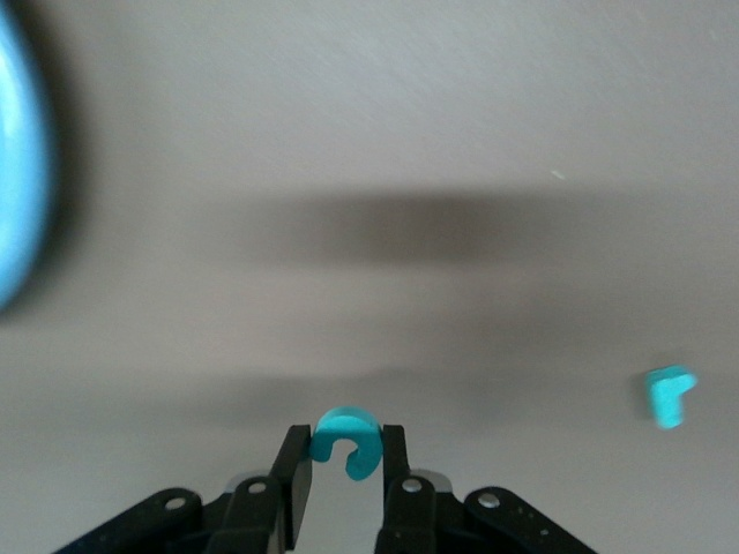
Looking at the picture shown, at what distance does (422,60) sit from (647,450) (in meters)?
0.198

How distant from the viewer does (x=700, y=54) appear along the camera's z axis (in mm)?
153

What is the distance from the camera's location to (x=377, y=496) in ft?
0.744

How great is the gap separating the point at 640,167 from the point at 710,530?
0.183 m

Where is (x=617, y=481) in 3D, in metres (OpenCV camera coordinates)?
(0.117, 0.096, 0.213)

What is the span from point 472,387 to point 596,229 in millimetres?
85

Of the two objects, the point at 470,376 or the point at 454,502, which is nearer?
the point at 454,502

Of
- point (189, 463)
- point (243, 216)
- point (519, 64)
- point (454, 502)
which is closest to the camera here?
point (454, 502)

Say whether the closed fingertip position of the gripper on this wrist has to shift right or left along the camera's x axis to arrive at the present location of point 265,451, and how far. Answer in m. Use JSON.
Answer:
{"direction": "left", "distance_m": 0.044}

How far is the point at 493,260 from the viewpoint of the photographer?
183mm

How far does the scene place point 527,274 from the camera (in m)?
0.184

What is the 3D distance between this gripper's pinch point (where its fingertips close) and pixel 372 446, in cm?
1.9

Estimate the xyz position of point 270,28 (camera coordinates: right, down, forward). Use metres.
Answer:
(-0.037, -0.092, 0.162)

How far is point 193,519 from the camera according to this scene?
10.7cm

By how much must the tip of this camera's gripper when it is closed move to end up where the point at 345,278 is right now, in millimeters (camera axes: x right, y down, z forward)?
(-1, -64, 26)

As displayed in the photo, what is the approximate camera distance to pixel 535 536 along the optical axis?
9.6cm

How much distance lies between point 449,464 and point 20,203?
0.214 metres

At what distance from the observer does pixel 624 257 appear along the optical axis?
0.178m

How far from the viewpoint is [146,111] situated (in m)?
0.174

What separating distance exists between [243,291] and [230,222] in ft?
0.101

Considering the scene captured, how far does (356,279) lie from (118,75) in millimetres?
122

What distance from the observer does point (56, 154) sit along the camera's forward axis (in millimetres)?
182

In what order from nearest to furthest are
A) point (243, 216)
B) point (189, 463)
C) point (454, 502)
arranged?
1. point (454, 502)
2. point (243, 216)
3. point (189, 463)

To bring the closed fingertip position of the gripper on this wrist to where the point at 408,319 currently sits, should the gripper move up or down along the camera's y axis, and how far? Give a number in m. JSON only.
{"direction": "up", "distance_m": 0.046}

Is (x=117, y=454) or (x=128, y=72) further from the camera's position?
(x=117, y=454)

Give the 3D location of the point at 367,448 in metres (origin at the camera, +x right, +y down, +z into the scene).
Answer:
(-0.002, 0.056, 0.150)

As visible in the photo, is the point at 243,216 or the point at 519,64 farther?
the point at 243,216
